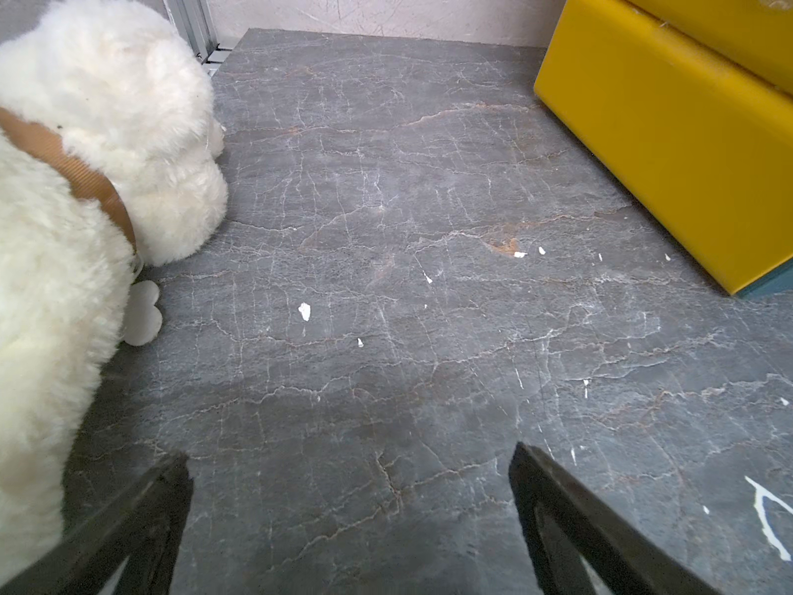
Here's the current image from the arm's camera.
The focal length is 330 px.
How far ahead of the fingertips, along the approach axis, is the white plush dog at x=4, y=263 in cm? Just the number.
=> 3.3
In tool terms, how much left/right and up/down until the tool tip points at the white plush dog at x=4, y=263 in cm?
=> 10.8 to the left, 4.7 up
